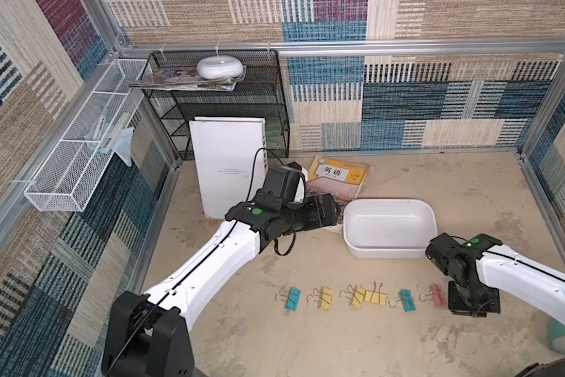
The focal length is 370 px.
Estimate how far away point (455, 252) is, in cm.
65.3
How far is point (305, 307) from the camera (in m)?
0.902
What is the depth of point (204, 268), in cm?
50.2
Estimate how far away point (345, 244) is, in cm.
94.5
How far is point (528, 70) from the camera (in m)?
1.045
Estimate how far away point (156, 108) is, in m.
1.102
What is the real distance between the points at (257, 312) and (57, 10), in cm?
78.6
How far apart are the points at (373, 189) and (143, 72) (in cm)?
68.9
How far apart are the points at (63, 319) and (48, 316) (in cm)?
4.1
